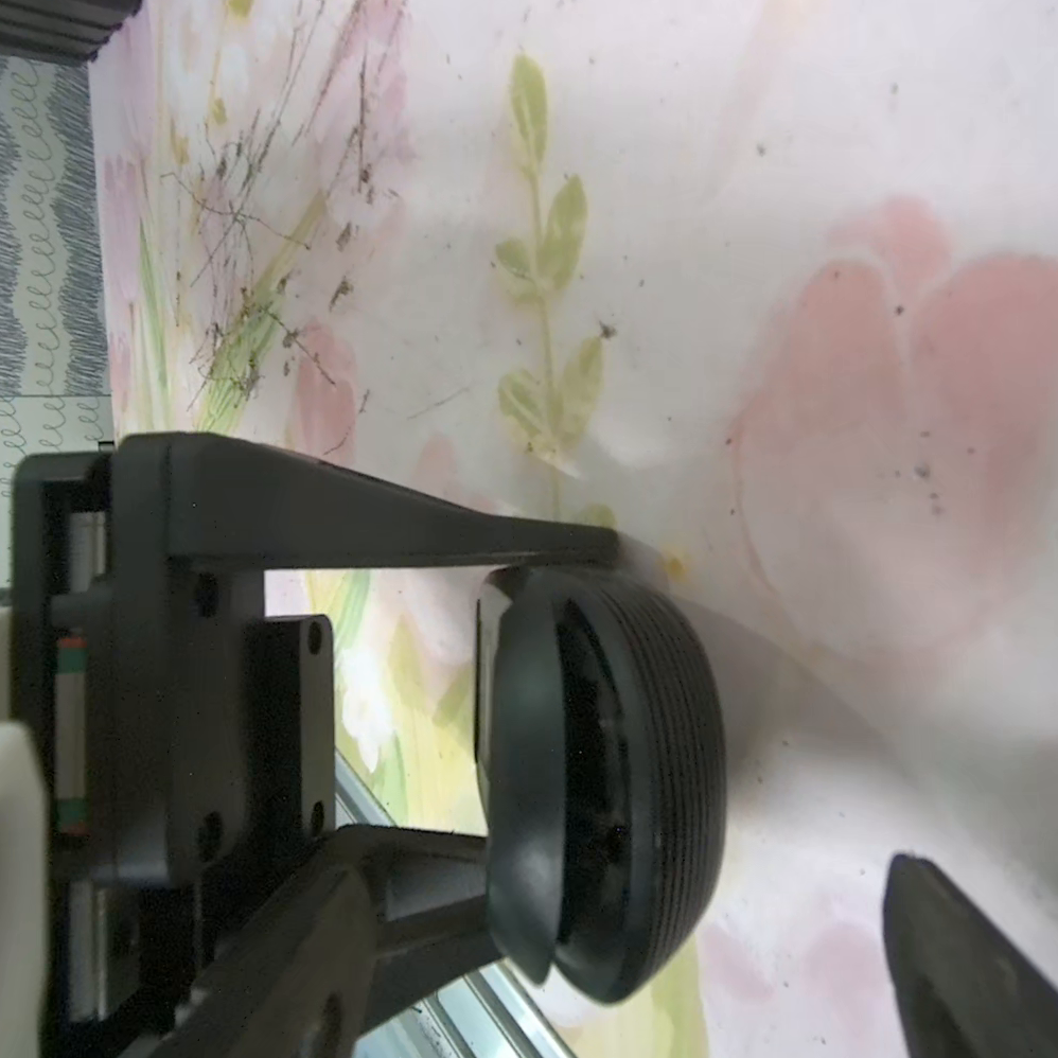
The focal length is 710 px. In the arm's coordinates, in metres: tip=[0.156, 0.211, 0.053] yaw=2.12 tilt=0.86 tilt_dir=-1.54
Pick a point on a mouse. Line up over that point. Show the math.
Mouse: at (637, 760)
Where the gripper would land: (706, 855)
Error right in the picture ≈ -0.004 m
Error up in the picture ≈ 0.015 m
Picture right, in the arm's axes = (cos(yaw), sin(yaw)) = (cos(2.12), sin(2.12)) = (-0.522, 0.853)
Picture up, in the arm's axes = (-sin(yaw), cos(yaw)) = (-0.853, -0.522)
Move = error right × picture right + error up × picture up = -0.004 × (-0.522, 0.853) + 0.015 × (-0.853, -0.522) = (-0.011, -0.011) m
Target = tip + move = (0.156, 0.211) + (-0.011, -0.011) = (0.145, 0.200) m
Distance to move = √((-0.011)² + (-0.011)²) = 0.016 m
Lined up already (within 0.02 m)? 0.016 < 0.02, so yes
